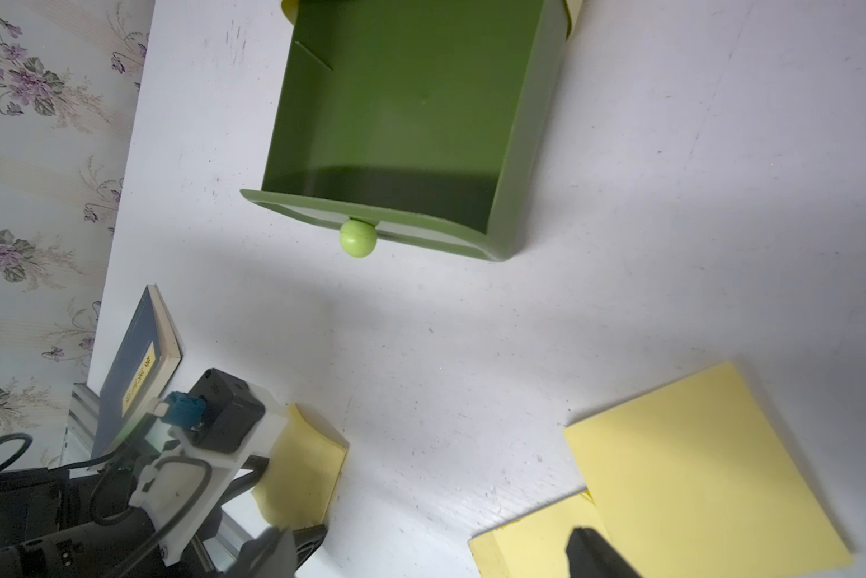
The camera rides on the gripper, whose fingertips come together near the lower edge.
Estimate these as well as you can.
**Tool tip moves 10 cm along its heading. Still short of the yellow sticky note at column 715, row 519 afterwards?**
No.

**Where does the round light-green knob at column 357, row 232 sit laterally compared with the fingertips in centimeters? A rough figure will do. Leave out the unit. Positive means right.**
-4

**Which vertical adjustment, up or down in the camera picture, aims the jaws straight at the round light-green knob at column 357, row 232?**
up

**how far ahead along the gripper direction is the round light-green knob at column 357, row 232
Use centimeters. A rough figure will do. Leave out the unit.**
17

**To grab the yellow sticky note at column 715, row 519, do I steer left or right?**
right

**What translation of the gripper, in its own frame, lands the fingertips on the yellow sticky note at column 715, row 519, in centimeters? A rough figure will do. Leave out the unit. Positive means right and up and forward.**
[12, -5, 5]

